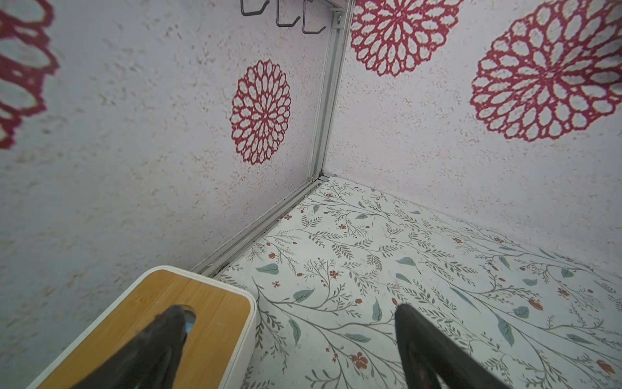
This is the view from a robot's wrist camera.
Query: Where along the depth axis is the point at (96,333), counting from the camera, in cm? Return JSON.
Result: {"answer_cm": 17.1}
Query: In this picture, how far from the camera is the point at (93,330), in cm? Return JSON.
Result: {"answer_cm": 17.3}
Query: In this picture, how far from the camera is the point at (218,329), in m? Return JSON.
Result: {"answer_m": 0.185}
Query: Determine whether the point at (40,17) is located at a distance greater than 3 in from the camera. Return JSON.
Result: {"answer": true}
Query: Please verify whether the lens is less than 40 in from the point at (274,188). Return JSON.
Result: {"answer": true}
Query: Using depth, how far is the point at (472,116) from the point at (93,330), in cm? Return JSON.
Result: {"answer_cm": 63.9}
